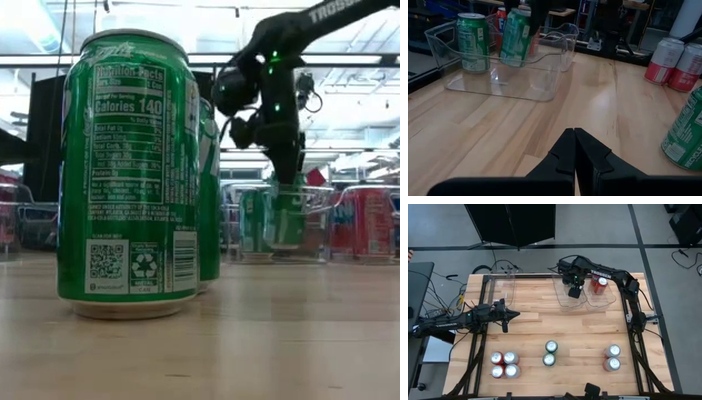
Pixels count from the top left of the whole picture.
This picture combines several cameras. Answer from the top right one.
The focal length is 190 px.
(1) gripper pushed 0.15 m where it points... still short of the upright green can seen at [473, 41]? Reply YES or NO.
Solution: YES
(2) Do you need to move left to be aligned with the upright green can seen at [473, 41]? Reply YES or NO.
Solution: YES
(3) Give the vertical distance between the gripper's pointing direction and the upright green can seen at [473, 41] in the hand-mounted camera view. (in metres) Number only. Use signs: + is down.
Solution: -0.048
